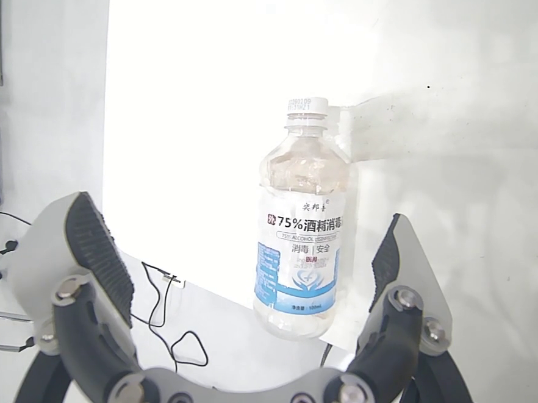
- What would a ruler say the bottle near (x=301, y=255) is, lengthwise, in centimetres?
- Roughly 17.5 cm
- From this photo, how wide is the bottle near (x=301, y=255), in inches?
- Roughly 2.4 in
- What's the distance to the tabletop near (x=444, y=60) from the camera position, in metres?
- Roughly 0.195 m
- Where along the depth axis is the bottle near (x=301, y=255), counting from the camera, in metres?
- Roughly 0.205 m
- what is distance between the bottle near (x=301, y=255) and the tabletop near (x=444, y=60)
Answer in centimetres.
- Roughly 16.8 cm
